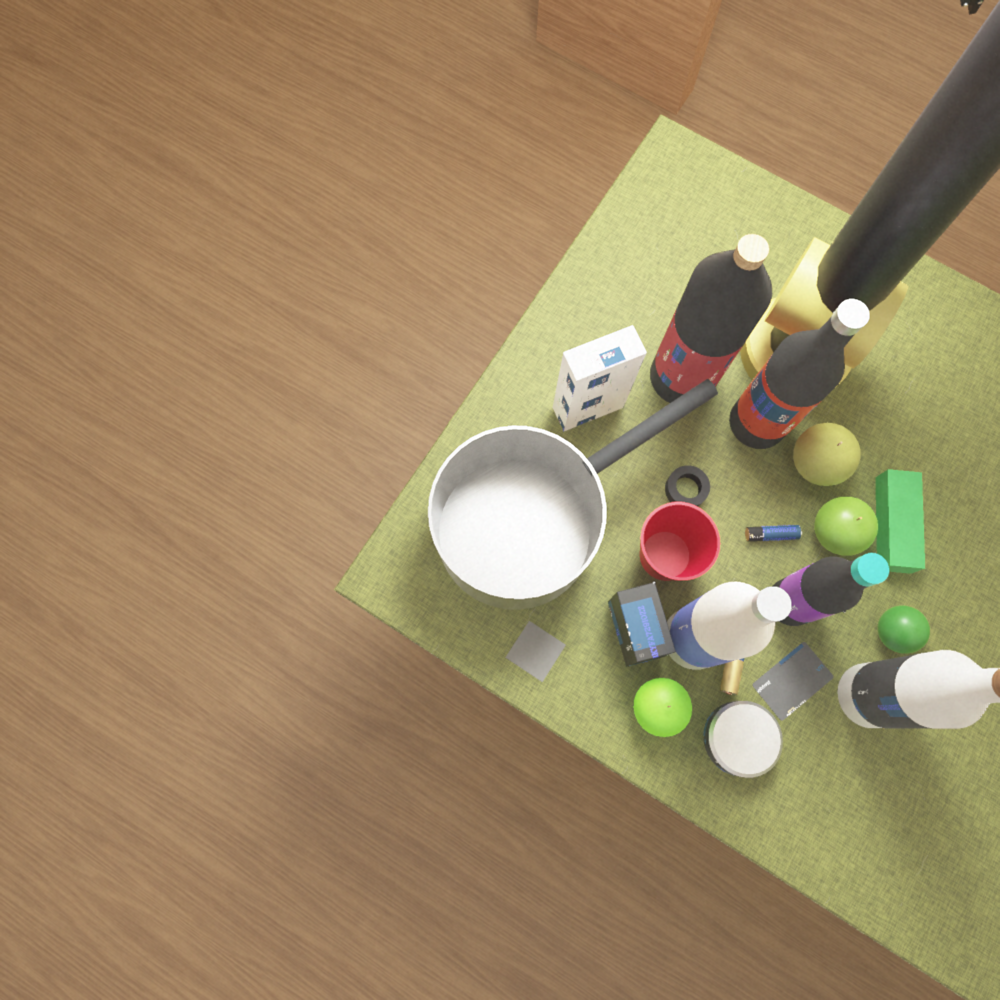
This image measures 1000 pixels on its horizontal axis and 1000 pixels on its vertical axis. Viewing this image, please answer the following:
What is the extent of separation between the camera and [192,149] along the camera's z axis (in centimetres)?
193.4

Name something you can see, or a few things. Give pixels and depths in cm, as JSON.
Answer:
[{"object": "bottle", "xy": [713, 318], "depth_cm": 89.1}]

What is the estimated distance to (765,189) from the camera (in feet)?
3.941

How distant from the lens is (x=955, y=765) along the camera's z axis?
1005 millimetres

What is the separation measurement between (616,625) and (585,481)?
0.582 ft

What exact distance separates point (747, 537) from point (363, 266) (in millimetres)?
1149

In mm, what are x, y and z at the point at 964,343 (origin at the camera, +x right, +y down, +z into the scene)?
(623, -210, 1144)

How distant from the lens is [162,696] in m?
1.625

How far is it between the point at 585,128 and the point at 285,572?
47.49 inches

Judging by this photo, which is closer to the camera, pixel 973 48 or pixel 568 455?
pixel 973 48

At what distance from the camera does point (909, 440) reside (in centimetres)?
110.8

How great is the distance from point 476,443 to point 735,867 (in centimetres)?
103.5

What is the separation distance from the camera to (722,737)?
976 millimetres

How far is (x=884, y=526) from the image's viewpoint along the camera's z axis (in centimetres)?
105.4

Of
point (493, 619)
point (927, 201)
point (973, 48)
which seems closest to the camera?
point (973, 48)

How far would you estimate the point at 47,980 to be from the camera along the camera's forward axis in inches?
59.01

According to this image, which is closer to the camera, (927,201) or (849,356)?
(927,201)

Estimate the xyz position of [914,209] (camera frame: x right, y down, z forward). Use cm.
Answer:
(38.4, -26.9, 79.0)
